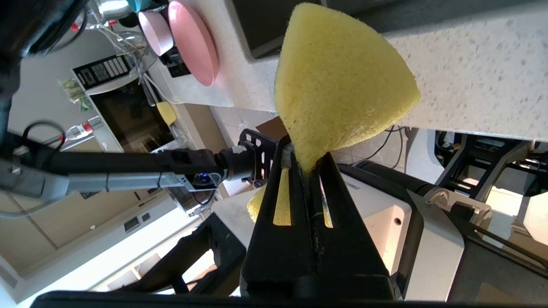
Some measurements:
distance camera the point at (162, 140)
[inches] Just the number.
61.2
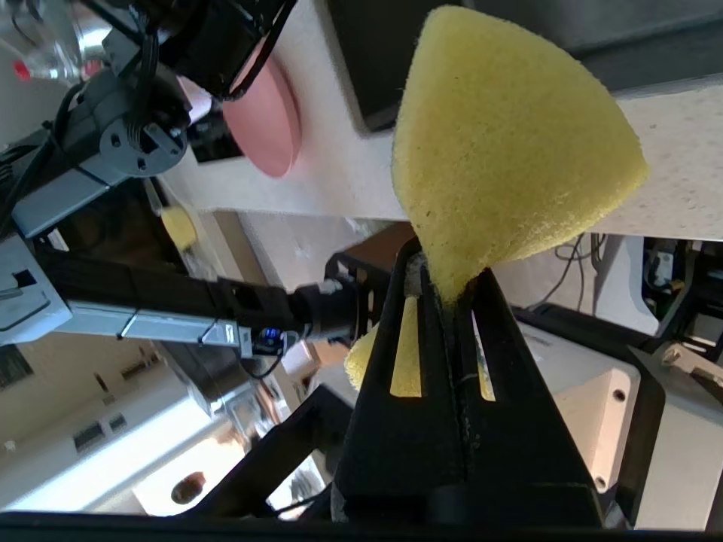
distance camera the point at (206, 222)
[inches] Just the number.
54.2
